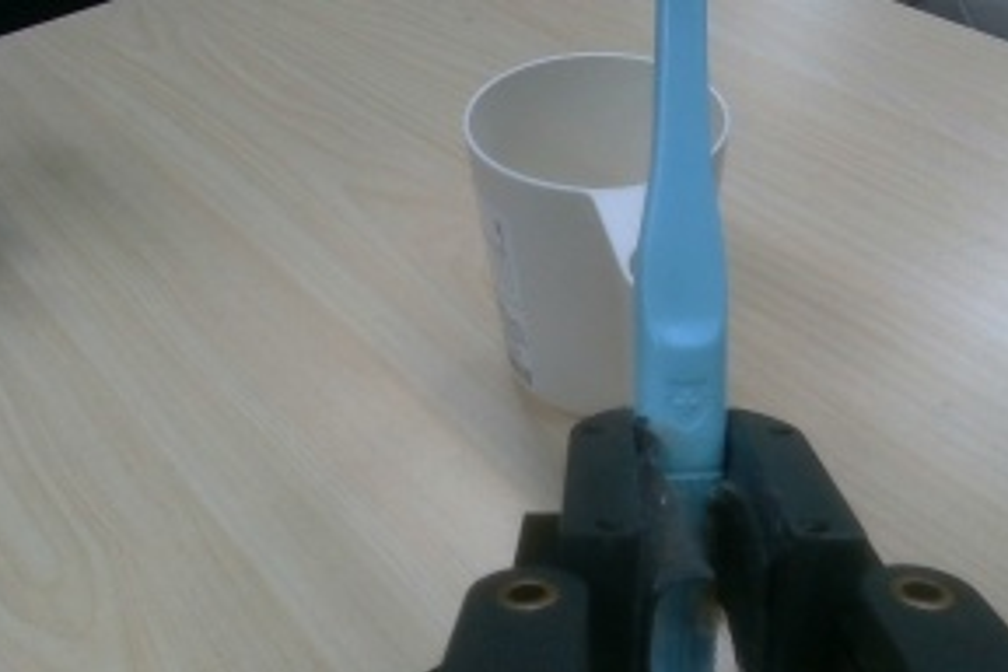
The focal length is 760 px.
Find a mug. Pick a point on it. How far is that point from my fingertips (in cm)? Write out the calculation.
Where the fingertips would meet: at (667, 464), depth ≈ 11.2 cm
Mug: at (561, 117), depth ≈ 24.5 cm
Ahead = object depth − fingertip depth = 24.5 − 11.2 = 13.3 cm
Right of the fingertips ≈ -2.4 cm
Down from the fingertips ≈ -10.4 cm
Total distance = √(ahead² + right² + down²) = √(13.3² + (-2.4)² + (-10.4)²) = 17.1 cm
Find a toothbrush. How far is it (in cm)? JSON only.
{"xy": [684, 264], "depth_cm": 9.5}
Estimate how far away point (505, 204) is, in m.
0.201
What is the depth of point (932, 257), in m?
0.321
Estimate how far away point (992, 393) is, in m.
0.276
